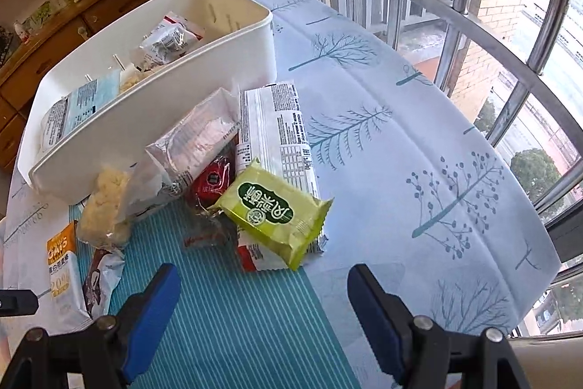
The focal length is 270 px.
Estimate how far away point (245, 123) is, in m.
0.216
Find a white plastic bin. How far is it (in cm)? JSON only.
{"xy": [236, 57], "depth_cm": 22.8}
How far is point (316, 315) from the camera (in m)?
0.182
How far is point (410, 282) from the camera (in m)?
0.176
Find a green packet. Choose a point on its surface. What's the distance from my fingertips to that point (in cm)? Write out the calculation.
Where the fingertips would meet: at (266, 269), depth ~ 12.9 cm
Green packet: at (279, 214), depth ~ 16.2 cm
Forward = object depth - fingertip depth = 16.2 - 12.9 = 3.3 cm
Right of the fingertips ~ 0.8 cm
Down from the fingertips ~ -2.5 cm
Total distance = sqrt(forward**2 + right**2 + down**2) = sqrt(3.3**2 + 0.8**2 + (-2.5)**2) = 4.2 cm
